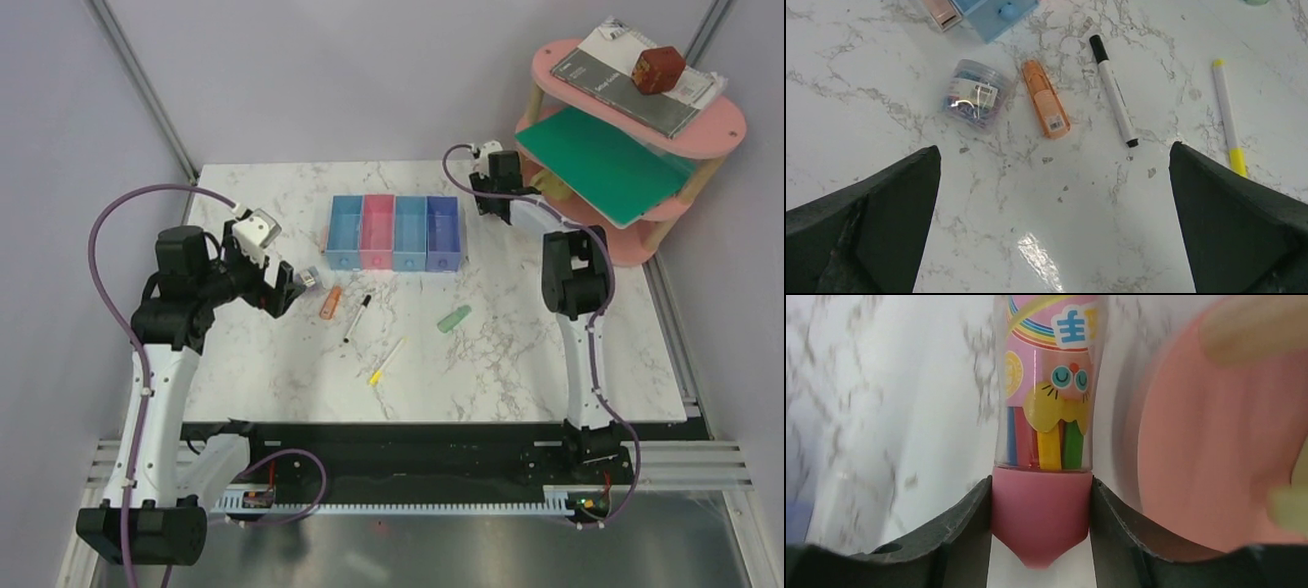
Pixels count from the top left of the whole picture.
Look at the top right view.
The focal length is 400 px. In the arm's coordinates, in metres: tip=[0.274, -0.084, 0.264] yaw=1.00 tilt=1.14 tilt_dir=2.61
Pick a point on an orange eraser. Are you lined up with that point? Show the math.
Orange eraser: pixel (1047, 98)
Spot straight below the gripper: (1077, 190)
Gap right in the image: about -0.028 m
Gap up in the image: about 0.090 m
Image right, in the arm's axes = (cos(yaw), sin(yaw)) = (cos(1.00), sin(1.00)) = (0.540, 0.841)
Image up, in the arm's axes = (-sin(yaw), cos(yaw)) = (-0.841, 0.540)
Move = gap right * image right + gap up * image up = -0.028 * (0.540, 0.841) + 0.090 * (-0.841, 0.540) = (-0.091, 0.025) m
Goal = tip + move = (0.274, -0.084) + (-0.091, 0.025) = (0.183, -0.059) m
Distance to move = sqrt((-0.091)^2 + 0.025^2) = 0.094 m
Lined up (within 0.02 m)? 0.094 >= 0.02, so no
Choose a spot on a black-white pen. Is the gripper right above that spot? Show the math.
Black-white pen: pixel (1113, 89)
Spot straight below the gripper: (1077, 190)
Gap right in the image: about 0.038 m
Gap up in the image: about 0.099 m
Image right, in the arm's axes = (cos(yaw), sin(yaw)) = (cos(1.00), sin(1.00)) = (0.540, 0.841)
Image up, in the arm's axes = (-sin(yaw), cos(yaw)) = (-0.841, 0.540)
Move = gap right * image right + gap up * image up = 0.038 * (0.540, 0.841) + 0.099 * (-0.841, 0.540) = (-0.063, 0.085) m
Goal = tip + move = (0.274, -0.084) + (-0.063, 0.085) = (0.211, 0.001) m
Distance to move = sqrt((-0.063)^2 + 0.085^2) = 0.106 m
Lined up (within 0.02 m)? 0.106 >= 0.02, so no
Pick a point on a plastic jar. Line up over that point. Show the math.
Plastic jar: pixel (975, 93)
Spot straight below the gripper: (1077, 190)
Gap right in the image: about -0.088 m
Gap up in the image: about 0.084 m
Image right, in the arm's axes = (cos(yaw), sin(yaw)) = (cos(1.00), sin(1.00)) = (0.540, 0.841)
Image up, in the arm's axes = (-sin(yaw), cos(yaw)) = (-0.841, 0.540)
Move = gap right * image right + gap up * image up = -0.088 * (0.540, 0.841) + 0.084 * (-0.841, 0.540) = (-0.118, -0.029) m
Goal = tip + move = (0.274, -0.084) + (-0.118, -0.029) = (0.156, -0.113) m
Distance to move = sqrt((-0.118)^2 + (-0.029)^2) = 0.122 m
Lined up before moving (within 0.02 m)? 0.122 >= 0.02, so no
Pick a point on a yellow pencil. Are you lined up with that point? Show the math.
Yellow pencil: pixel (1229, 116)
Spot straight below the gripper: (1077, 190)
Gap right in the image: about 0.151 m
Gap up in the image: about 0.070 m
Image right, in the arm's axes = (cos(yaw), sin(yaw)) = (cos(1.00), sin(1.00)) = (0.540, 0.841)
Image up, in the arm's axes = (-sin(yaw), cos(yaw)) = (-0.841, 0.540)
Move = gap right * image right + gap up * image up = 0.151 * (0.540, 0.841) + 0.070 * (-0.841, 0.540) = (0.023, 0.165) m
Goal = tip + move = (0.274, -0.084) + (0.023, 0.165) = (0.297, 0.081) m
Distance to move = sqrt(0.023^2 + 0.165^2) = 0.167 m
Lined up (within 0.02 m)? 0.167 >= 0.02, so no
